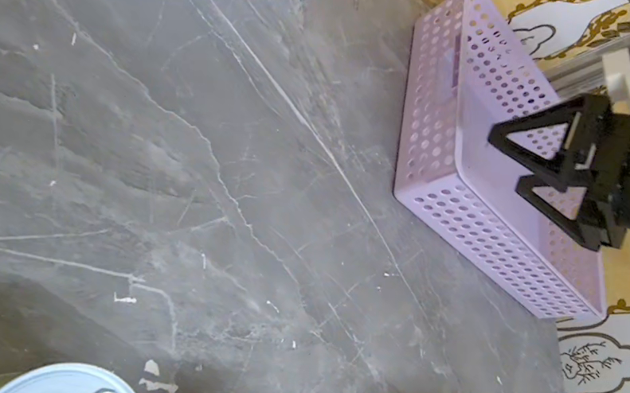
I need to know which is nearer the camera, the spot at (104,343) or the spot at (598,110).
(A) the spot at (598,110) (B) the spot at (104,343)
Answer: B
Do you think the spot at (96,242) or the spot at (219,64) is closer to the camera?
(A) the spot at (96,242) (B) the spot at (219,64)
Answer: A
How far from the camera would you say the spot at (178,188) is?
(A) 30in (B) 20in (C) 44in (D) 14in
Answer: D
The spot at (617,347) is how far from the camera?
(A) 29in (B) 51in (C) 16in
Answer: A
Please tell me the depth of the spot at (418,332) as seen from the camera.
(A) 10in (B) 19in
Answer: B
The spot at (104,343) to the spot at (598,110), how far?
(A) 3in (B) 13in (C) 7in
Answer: B
